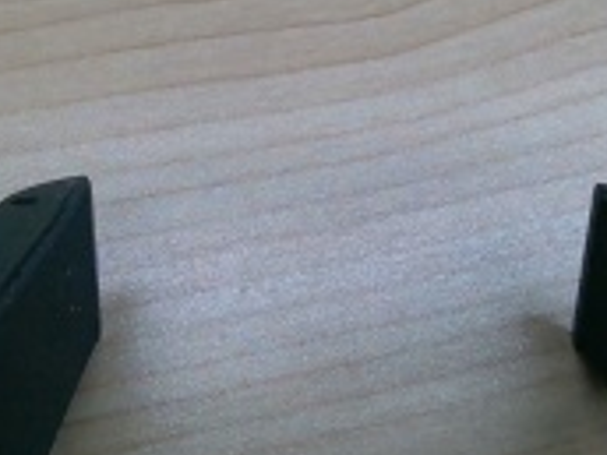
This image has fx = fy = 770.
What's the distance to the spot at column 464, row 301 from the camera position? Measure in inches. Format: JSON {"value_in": 4.4}
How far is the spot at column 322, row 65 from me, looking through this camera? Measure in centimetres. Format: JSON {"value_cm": 12.8}
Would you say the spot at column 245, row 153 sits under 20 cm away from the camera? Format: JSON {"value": true}
